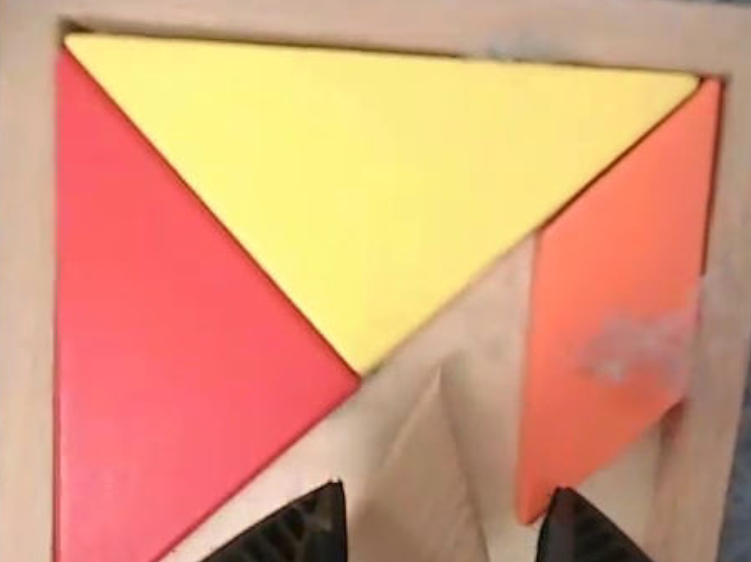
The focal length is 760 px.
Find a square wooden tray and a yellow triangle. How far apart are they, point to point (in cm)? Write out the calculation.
Square wooden tray: pixel (17, 488), depth ≈ 12.9 cm
Yellow triangle: pixel (373, 186), depth ≈ 12.0 cm
Gap in the image plane ≈ 7.7 cm
Depth gap = 12.9 − 12.0 = 0.9 cm
Straight-line distance = √(gap in the image plane² + depth gap²) = √(7.7² + 0.9²) = 7.8 cm
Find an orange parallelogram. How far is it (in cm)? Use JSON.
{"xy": [618, 338], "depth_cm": 12.4}
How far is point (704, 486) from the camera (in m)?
0.128
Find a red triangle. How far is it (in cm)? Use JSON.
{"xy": [171, 373], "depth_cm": 12.5}
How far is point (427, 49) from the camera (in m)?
0.118
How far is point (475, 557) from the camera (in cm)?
13.1
